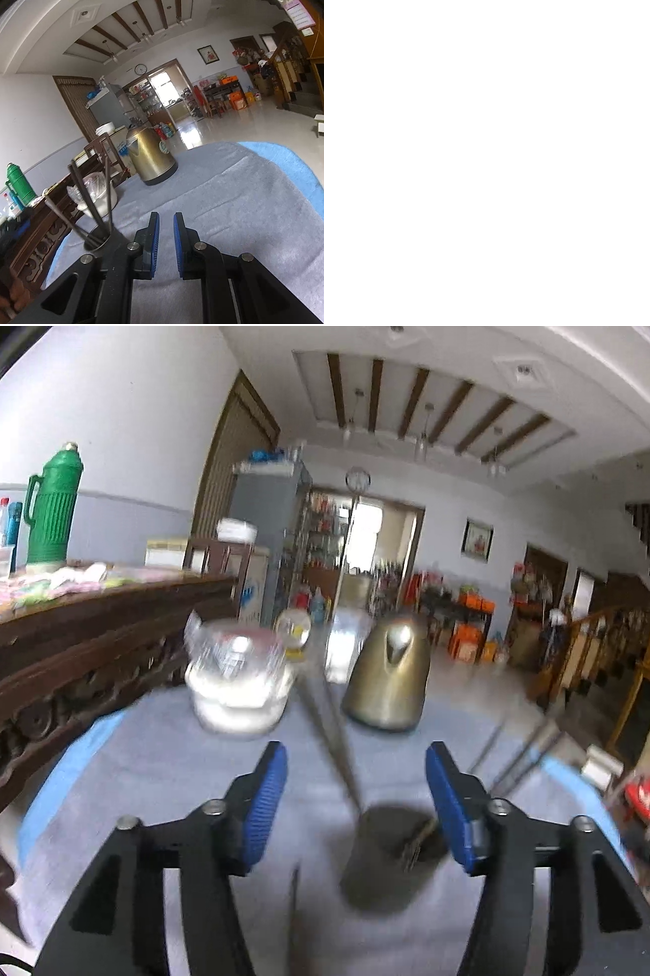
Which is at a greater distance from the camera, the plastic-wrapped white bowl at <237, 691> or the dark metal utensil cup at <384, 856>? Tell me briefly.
That would be the plastic-wrapped white bowl.

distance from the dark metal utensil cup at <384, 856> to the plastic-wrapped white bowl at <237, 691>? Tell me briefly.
Somewhere around 0.31 metres.

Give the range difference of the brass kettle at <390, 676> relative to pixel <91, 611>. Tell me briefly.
About 0.16 metres.

